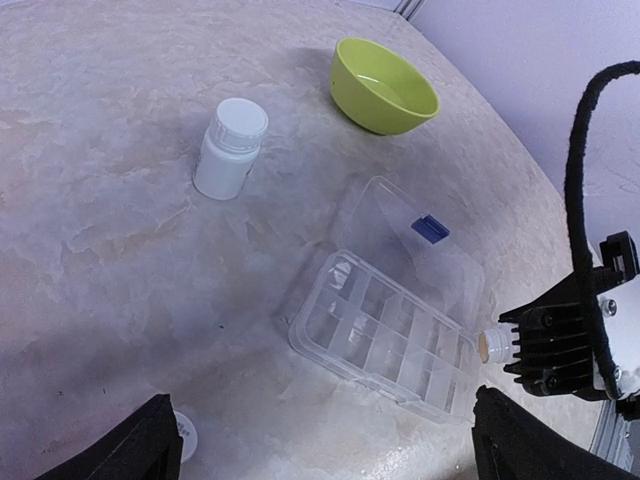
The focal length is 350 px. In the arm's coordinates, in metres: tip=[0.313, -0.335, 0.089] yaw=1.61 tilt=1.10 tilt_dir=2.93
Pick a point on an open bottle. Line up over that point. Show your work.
Open bottle: pixel (495, 346)
Spot straight below the gripper: (252, 427)
Gap right in the image ~ 0.139 m
Gap up in the image ~ 0.043 m
Image right, in the arm's axes = (cos(yaw), sin(yaw)) = (cos(1.61), sin(1.61)) = (-0.039, 0.999)
Image up, in the arm's axes = (-sin(yaw), cos(yaw)) = (-0.999, -0.039)
Move = gap right * image right + gap up * image up = 0.139 * (-0.039, 0.999) + 0.043 * (-0.999, -0.039) = (-0.048, 0.137) m
New position = tip + move = (0.313, -0.335) + (-0.048, 0.137) = (0.265, -0.198) m
Distance to move = sqrt((-0.048)**2 + 0.137**2) = 0.145 m
Lined up before moving (within 0.02 m)? 0.145 >= 0.02, so no
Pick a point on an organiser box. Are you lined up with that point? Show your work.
Organiser box: pixel (385, 335)
Spot straight below the gripper: (252, 427)
Gap right in the image ~ 0.082 m
Gap up in the image ~ 0.060 m
Image right, in the arm's axes = (cos(yaw), sin(yaw)) = (cos(1.61), sin(1.61)) = (-0.039, 0.999)
Image up, in the arm's axes = (-sin(yaw), cos(yaw)) = (-0.999, -0.039)
Move = gap right * image right + gap up * image up = 0.082 * (-0.039, 0.999) + 0.060 * (-0.999, -0.039) = (-0.063, 0.080) m
New position = tip + move = (0.313, -0.335) + (-0.063, 0.080) = (0.250, -0.255) m
Distance to move = sqrt((-0.063)**2 + 0.080**2) = 0.102 m
Lined up (within 0.02 m)? 0.102 >= 0.02, so no
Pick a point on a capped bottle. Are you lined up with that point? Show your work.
Capped bottle: pixel (232, 148)
Spot straight below the gripper: (252, 427)
Gap right in the image ~ -0.035 m
Gap up in the image ~ 0.127 m
Image right, in the arm's axes = (cos(yaw), sin(yaw)) = (cos(1.61), sin(1.61)) = (-0.039, 0.999)
Image up, in the arm's axes = (-sin(yaw), cos(yaw)) = (-0.999, -0.039)
Move = gap right * image right + gap up * image up = -0.035 * (-0.039, 0.999) + 0.127 * (-0.999, -0.039) = (-0.126, -0.040) m
New position = tip + move = (0.313, -0.335) + (-0.126, -0.040) = (0.187, -0.375) m
Distance to move = sqrt((-0.126)**2 + (-0.040)**2) = 0.132 m
Lined up (within 0.02 m)? 0.132 >= 0.02, so no
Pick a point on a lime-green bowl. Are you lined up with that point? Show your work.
Lime-green bowl: pixel (385, 85)
Spot straight below the gripper: (252, 427)
Gap right in the image ~ 0.105 m
Gap up in the image ~ 0.321 m
Image right, in the arm's axes = (cos(yaw), sin(yaw)) = (cos(1.61), sin(1.61)) = (-0.039, 0.999)
Image up, in the arm's axes = (-sin(yaw), cos(yaw)) = (-0.999, -0.039)
Move = gap right * image right + gap up * image up = 0.105 * (-0.039, 0.999) + 0.321 * (-0.999, -0.039) = (-0.325, 0.092) m
New position = tip + move = (0.313, -0.335) + (-0.325, 0.092) = (-0.012, -0.243) m
Distance to move = sqrt((-0.325)**2 + 0.092**2) = 0.338 m
Lined up (within 0.02 m)? 0.338 >= 0.02, so no
